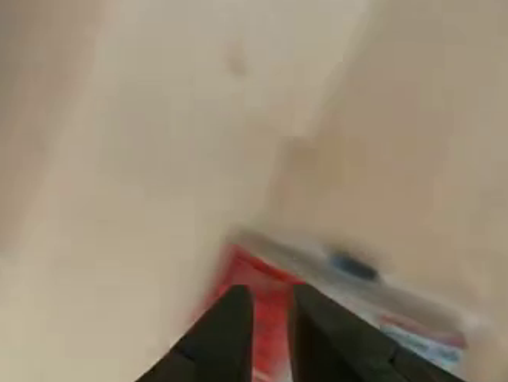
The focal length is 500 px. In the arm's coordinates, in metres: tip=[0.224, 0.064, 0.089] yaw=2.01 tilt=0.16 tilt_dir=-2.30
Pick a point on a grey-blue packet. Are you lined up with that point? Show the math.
Grey-blue packet: at (403, 324)
Going straight down, the gripper lands at: (264, 221)
Offset right in the image ≈ 0.059 m
Offset up in the image ≈ -0.044 m
Image right, in the arm's axes = (cos(yaw), sin(yaw)) = (cos(2.01), sin(2.01)) = (-0.425, 0.905)
Image up, in the arm's axes = (-sin(yaw), cos(yaw)) = (-0.905, -0.425)
Move = offset right · image right + offset up · image up = 0.059 · (-0.425, 0.905) + (-0.044) · (-0.905, -0.425) = (0.015, 0.072) m
Target = tip + move = (0.224, 0.064) + (0.015, 0.072) = (0.239, 0.136) m
Distance to move = √(0.015² + 0.072²) = 0.074 m
Lined up (within 0.02 m)? 0.074 ≥ 0.02, so no
